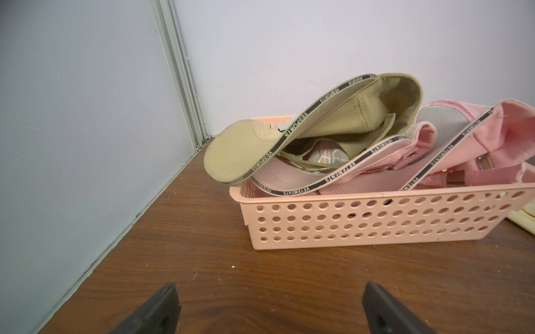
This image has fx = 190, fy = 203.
After giving the photo a quarter turn to the right, is the gripper above or below the tan baseball cap at (354,108)?
Above.
Suppose the planner mirrors the frame horizontally. Which side, left or right, holds the tan baseball cap at (354,108)?
Left.
If the photo were flipped vertically, which side would the pink perforated basket at (452,213) be on, right or left?
Right.
